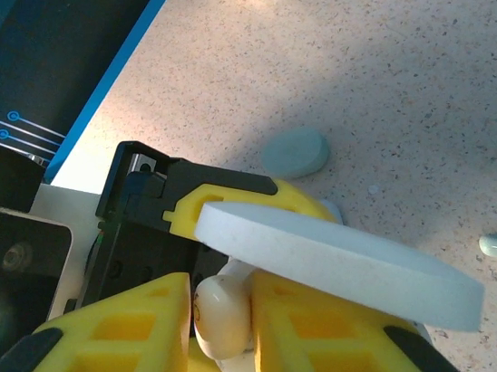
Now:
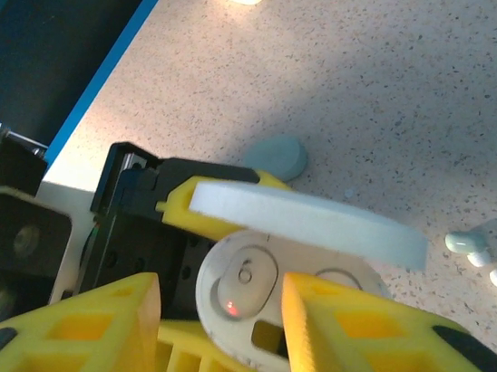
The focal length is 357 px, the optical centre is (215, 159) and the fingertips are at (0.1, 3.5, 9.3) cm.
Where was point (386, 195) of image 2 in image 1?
[414, 193]
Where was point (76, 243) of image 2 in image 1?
[79, 252]
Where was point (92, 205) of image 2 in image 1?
[98, 209]
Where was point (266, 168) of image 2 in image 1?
[284, 165]
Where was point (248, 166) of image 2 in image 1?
[264, 169]
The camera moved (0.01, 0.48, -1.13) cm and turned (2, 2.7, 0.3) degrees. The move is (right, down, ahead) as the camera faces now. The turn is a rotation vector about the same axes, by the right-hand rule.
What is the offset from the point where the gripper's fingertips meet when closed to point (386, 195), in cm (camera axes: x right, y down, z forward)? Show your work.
Same point in image 1: (414, 193)
Lens distortion: small
Without the rotation = (414, 193) rotated by (-2, -2.7, -0.3) degrees = (393, 204)
Parallax in y = 204 - 195 = 9 px, too small to triangulate
Depth by eye ≈ 28.1 cm
Right of the camera ≈ 13.6 cm
Down from the camera ≈ 2.9 cm
Offset = (right, down, depth) - fingertips = (13.6, 2.9, 28.1) - (0.1, 3.5, 9.3) = (13.5, -0.6, 18.8) cm
Between the fingers? no
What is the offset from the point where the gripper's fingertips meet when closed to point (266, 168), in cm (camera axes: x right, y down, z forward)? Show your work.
Same point in image 1: (284, 165)
Lens distortion: small
Without the rotation = (284, 165) rotated by (-2, -2.7, -0.3) degrees = (267, 177)
Parallax in y = 177 - 168 = 9 px, too small to triangulate
Depth by eye ≈ 32.6 cm
Right of the camera = (x - centre x) × depth / focal length = (266 - 215) × 32.6 / 357 = 4.7 cm
Down from the camera = (y - centre y) × depth / focal length = (168 - 159) × 32.6 / 357 = 0.8 cm
Offset = (right, down, depth) - fingertips = (4.7, 0.8, 32.6) - (0.1, 3.5, 9.3) = (4.6, -2.7, 23.3) cm
Between the fingers? no
